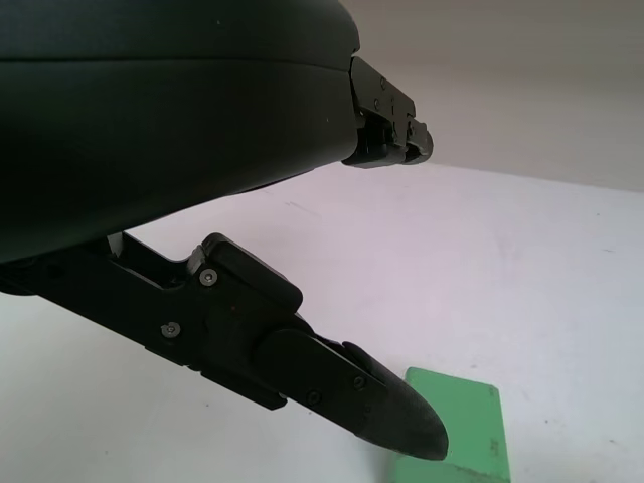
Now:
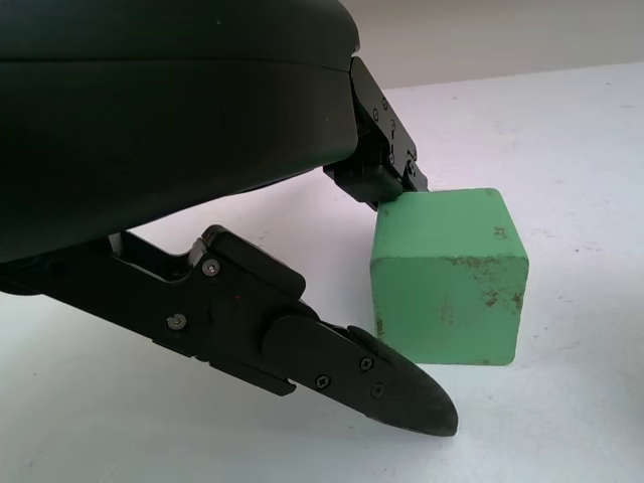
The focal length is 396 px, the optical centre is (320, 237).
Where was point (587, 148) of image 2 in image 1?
[574, 306]
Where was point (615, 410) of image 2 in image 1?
out of view
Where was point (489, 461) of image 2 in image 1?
out of view
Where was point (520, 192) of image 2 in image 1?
[512, 345]
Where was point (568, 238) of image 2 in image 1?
[542, 407]
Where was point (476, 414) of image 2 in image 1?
out of view
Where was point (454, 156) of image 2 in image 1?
[463, 286]
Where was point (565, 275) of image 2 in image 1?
[533, 446]
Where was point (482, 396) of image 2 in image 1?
out of view
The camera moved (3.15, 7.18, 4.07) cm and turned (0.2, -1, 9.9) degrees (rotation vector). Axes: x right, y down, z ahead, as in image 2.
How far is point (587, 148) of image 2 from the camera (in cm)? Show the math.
In image 1: (574, 306)
Lens distortion: small
Corrected for the turn = (574, 306) rotated by (-0.2, 1, -9.9) degrees = (592, 262)
Shift in y = 262 - 148 = 114 px
Pixels from centre = 262 - 237 = 25 px
Depth = (focal length * move down - pixels from centre * move ahead) / shift = (396 * 7.18 - 25 * 4.07) / 114 = (2843.28 - 101.75) / 114 = 2741.53 / 114 = 24.0 cm
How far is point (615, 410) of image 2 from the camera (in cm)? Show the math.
In image 1: out of view, so can't triangulate
Depth: about 11.1 cm
